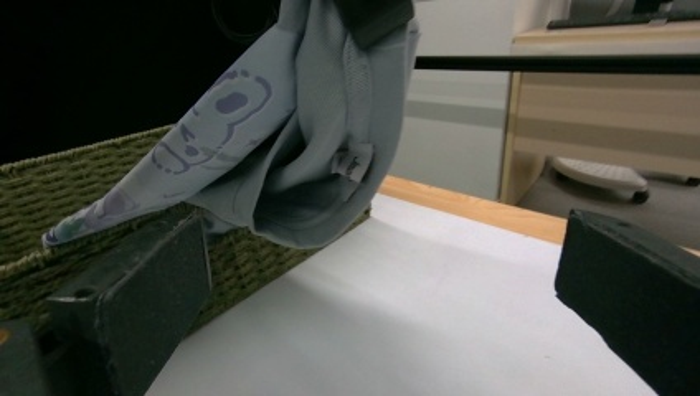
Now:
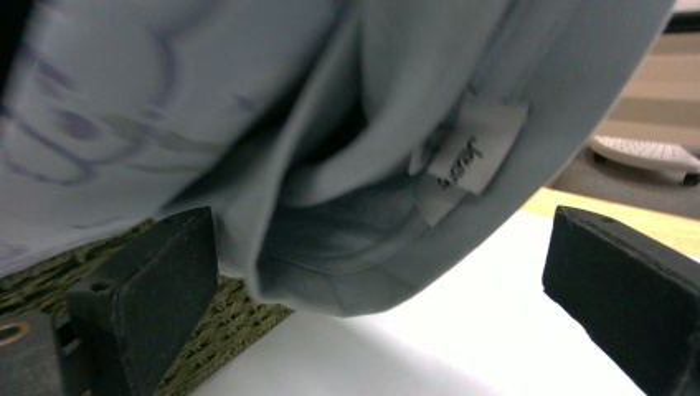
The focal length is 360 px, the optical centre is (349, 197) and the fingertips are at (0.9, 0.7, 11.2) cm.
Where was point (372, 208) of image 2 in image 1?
[318, 195]
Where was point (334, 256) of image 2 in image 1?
[296, 220]
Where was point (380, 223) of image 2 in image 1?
[322, 202]
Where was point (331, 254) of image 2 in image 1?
[294, 219]
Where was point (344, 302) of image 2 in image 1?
[299, 242]
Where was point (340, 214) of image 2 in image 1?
[300, 199]
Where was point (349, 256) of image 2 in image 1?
[304, 220]
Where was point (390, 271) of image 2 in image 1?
[324, 227]
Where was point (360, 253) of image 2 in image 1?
[310, 218]
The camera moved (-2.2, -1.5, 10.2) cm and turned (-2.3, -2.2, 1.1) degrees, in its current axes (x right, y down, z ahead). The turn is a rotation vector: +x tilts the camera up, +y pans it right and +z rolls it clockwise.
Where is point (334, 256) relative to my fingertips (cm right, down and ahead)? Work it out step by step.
Match in image 1: (296, 220)
Lens distortion: small
Corrected for the turn = (296, 220) rotated by (2.3, 2.2, -1.1) degrees = (310, 206)
Disparity in y = 206 - 256 = -50 px
Pixels from centre = 206 - 197 = 9 px
Depth = (focal length × move down - pixels from centre × move ahead) / disparity = (360 × (-1.5) - 9 × 10.2) / (-50) = (-540 - 91.8) / (-50) = -631.8 / (-50) = 12.6 cm
Right of the camera = (x - centre x) × depth / focal length = (334 - 349) × 12.6 / 360 = -0.5 cm
Down from the camera = (y - centre y) × depth / focal length = (256 - 197) × 12.6 / 360 = 2.1 cm
Offset = (right, down, depth) - fingertips = (-0.5, 2.1, 12.6) - (0.9, 0.7, 11.2) = (-1.4, 1.4, 1.4) cm
Would closing now pinch that exact spot? maybe
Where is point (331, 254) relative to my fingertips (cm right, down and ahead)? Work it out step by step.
Match in image 1: (294, 219)
Lens distortion: small
Corrected for the turn = (294, 219) rotated by (2.3, 2.2, -1.1) degrees = (308, 205)
Disparity in y = 205 - 254 = -49 px
Pixels from centre = 205 - 197 = 8 px
Depth = (focal length × move down - pixels from centre × move ahead) / disparity = (360 × (-1.5) - 8 × 10.2) / (-49) = (-540 - 81.6) / (-49) = -621.6 / (-49) = 12.7 cm
Right of the camera = (x - centre x) × depth / focal length = (331 - 349) × 12.7 / 360 = -0.6 cm
Down from the camera = (y - centre y) × depth / focal length = (254 - 197) × 12.7 / 360 = 2.0 cm
Offset = (right, down, depth) - fingertips = (-0.6, 2.0, 12.7) - (0.9, 0.7, 11.2) = (-1.5, 1.3, 1.5) cm
Would closing now pinch that exact spot? maybe
